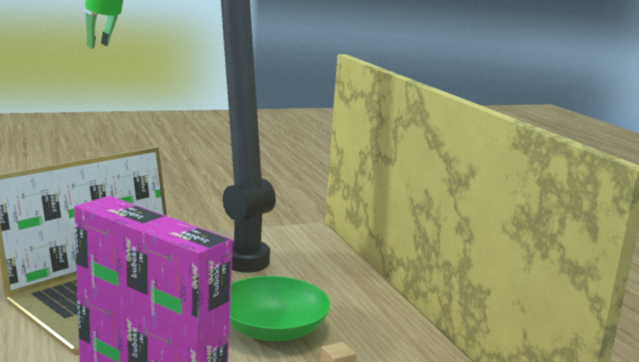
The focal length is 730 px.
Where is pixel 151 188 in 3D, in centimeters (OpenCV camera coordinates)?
(-32.4, 1.5, 140.0)

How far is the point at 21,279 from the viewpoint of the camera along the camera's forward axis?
122.2cm

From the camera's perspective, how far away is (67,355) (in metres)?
1.07

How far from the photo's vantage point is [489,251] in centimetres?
108.8

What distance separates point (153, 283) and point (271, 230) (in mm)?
786

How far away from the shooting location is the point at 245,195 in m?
1.34

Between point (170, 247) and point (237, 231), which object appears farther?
point (237, 231)

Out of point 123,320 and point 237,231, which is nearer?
point 123,320

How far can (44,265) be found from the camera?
1.25 m

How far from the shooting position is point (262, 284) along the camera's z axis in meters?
1.26

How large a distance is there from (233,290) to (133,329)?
379 mm

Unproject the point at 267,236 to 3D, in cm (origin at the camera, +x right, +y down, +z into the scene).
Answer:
(-11.2, 12.0, 156.4)

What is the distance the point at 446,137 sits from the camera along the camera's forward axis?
118.3 centimetres

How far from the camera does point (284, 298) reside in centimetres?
125.3

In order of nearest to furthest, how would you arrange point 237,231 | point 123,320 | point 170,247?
1. point 170,247
2. point 123,320
3. point 237,231

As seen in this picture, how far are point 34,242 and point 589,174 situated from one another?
0.89 m

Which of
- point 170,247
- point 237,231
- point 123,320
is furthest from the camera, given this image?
point 237,231

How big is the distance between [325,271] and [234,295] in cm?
24.6

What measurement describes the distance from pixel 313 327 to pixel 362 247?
1.306 ft

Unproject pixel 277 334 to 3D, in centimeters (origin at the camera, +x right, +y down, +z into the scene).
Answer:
(-6.4, 23.3, 110.0)

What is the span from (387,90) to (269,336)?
523 millimetres

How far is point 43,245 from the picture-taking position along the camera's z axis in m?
1.25
